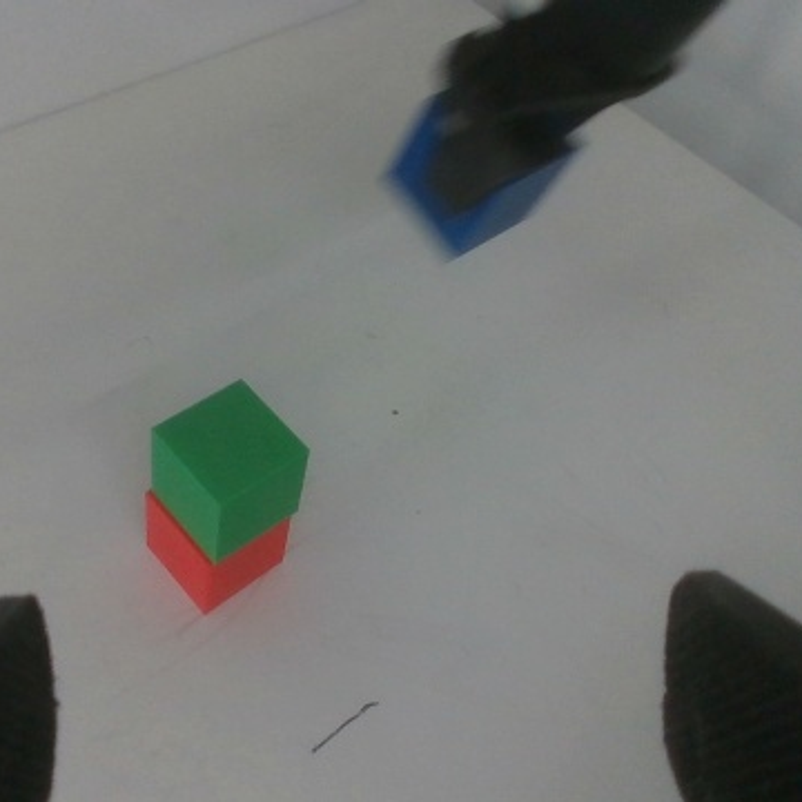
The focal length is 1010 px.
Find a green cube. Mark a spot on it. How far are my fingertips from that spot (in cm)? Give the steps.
Where the fingertips would meet: pixel (376, 648), depth ~ 11.9 cm
Green cube: pixel (228, 453), depth ~ 43.9 cm
Ahead = object depth - fingertip depth = 43.9 - 11.9 = 32.0 cm
Right of the fingertips ~ -5.5 cm
Down from the fingertips ~ -0.8 cm
Distance = sqrt(ahead**2 + right**2 + down**2) = sqrt(32.0**2 + (-5.5)**2 + (-0.8)**2) = 32.5 cm
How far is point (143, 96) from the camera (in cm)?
75.9
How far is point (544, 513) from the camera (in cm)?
55.5
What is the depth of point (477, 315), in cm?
64.8
